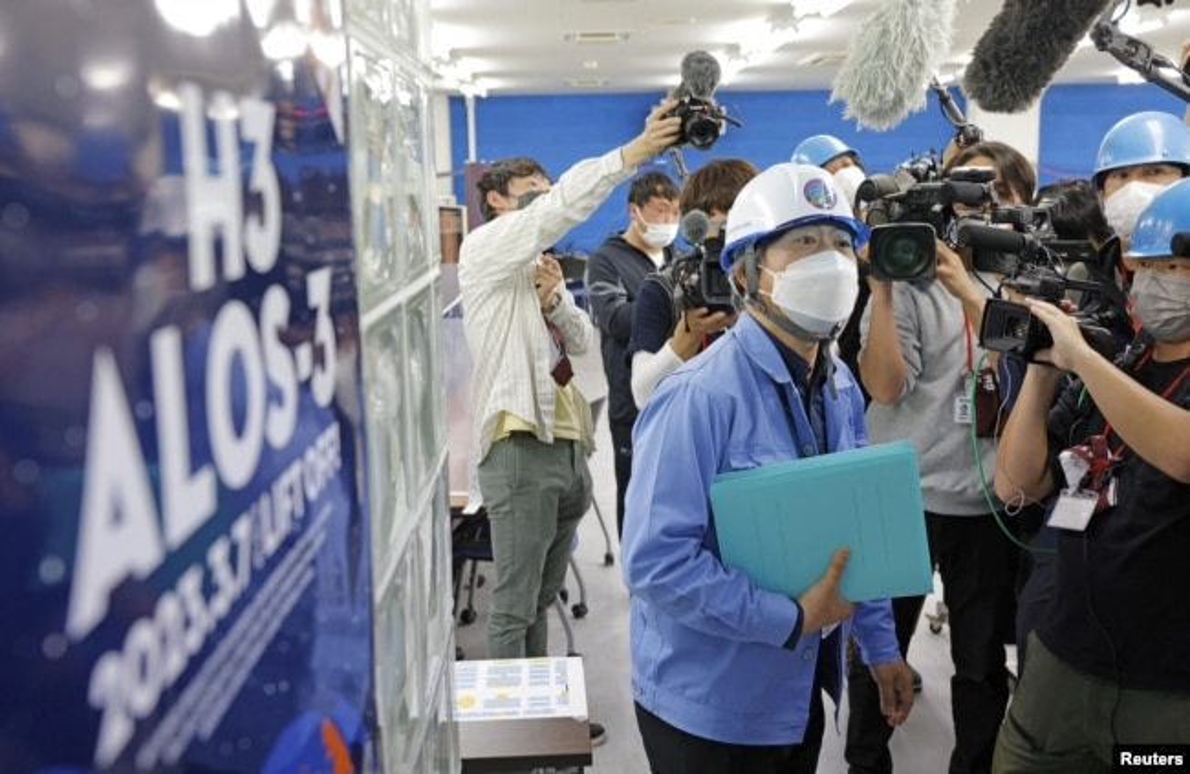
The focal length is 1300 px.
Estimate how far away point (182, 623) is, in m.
0.941
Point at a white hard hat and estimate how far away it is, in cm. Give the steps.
Location: (786, 207)
Opposite edges: (727, 220), (844, 196)
Size in the image = sqrt((844 - 727)^2 + (220 - 196)^2) = 119 px
Physical size: about 17.6 cm
Distance = focal length * physical size / size in the image = 1300 * 17.6 / 119 = 192.3 cm
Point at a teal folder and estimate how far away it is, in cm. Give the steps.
Location: (828, 520)
Opposite edges: (714, 518), (925, 526)
Size in the image = sqrt((925 - 714)^2 + (526 - 518)^2) = 211 px
Physical size: about 29.3 cm
Distance = focal length * physical size / size in the image = 1300 * 29.3 / 211 = 180.5 cm
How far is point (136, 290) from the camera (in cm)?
91.3
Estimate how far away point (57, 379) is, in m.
0.865
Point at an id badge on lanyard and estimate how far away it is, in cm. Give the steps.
Location: (1084, 483)
Opposite edges: (1070, 527), (1103, 436)
Size in the image = sqrt((1103 - 1070)^2 + (527 - 436)^2) = 97 px
Physical size: about 15.1 cm
Distance = focal length * physical size / size in the image = 1300 * 15.1 / 97 = 202.4 cm
